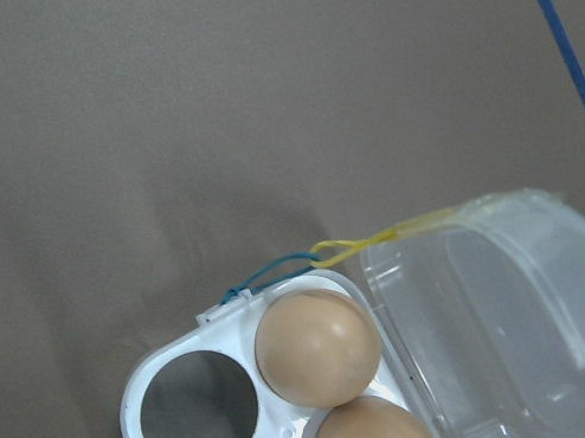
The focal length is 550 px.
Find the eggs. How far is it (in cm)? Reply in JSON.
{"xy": [316, 345], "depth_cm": 18.5}
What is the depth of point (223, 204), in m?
0.237
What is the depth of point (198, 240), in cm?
23.1
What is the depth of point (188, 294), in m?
0.226
